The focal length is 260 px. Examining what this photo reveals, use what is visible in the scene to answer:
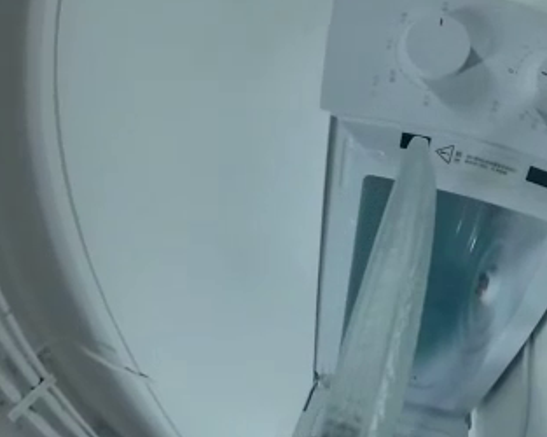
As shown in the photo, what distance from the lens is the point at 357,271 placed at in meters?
0.253

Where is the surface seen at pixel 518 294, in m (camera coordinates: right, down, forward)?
(0.249, 0.062, 0.189)

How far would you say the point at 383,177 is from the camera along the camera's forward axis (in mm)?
211

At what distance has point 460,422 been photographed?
0.225 meters

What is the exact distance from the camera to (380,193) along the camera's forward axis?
0.719 ft

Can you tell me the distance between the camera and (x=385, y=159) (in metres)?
0.204

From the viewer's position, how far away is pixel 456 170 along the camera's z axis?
0.181 m

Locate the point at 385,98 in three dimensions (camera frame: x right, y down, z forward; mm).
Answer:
(72, -87, 177)

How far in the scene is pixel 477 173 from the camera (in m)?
0.174

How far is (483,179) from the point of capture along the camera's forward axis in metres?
0.173

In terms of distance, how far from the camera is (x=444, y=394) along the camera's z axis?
0.251m
